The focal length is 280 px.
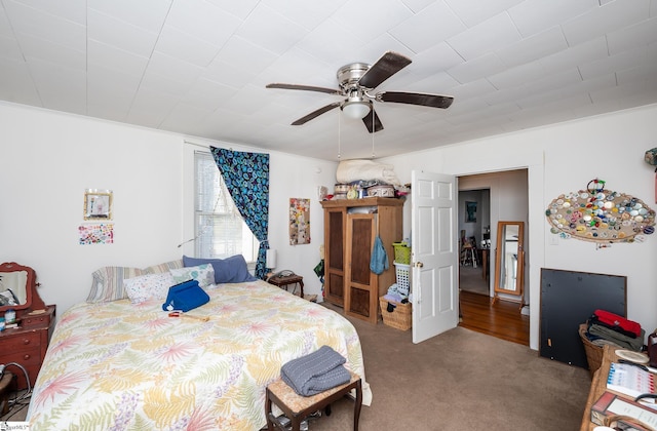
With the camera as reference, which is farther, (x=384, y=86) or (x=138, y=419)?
(x=384, y=86)

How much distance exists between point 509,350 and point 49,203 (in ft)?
16.3

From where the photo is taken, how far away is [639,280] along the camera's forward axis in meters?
2.61

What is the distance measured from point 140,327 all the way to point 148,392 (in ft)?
2.54

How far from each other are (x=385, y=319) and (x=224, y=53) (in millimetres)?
3503

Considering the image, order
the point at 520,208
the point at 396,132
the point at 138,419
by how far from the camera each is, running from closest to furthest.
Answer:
the point at 138,419, the point at 396,132, the point at 520,208

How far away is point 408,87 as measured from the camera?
219cm

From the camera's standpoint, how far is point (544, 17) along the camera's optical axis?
1.46 m

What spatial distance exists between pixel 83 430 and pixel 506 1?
109 inches

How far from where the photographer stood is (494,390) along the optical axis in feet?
7.93

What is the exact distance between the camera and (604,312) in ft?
8.57

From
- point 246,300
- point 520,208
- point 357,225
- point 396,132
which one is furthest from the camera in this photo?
point 520,208

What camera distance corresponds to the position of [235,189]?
3.81 metres

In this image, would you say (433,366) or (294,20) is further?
(433,366)

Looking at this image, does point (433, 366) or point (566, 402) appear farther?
point (433, 366)

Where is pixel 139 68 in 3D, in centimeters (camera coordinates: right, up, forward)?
(-130, 101, 195)

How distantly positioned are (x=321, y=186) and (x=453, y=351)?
3052mm

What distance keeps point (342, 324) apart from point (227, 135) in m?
2.65

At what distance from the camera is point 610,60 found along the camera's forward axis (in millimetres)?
1835

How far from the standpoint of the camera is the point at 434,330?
351 cm

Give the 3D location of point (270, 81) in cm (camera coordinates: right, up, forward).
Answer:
(-44, 101, 213)

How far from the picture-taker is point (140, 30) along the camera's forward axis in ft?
5.12

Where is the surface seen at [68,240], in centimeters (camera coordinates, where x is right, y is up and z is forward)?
(-256, -25, 280)
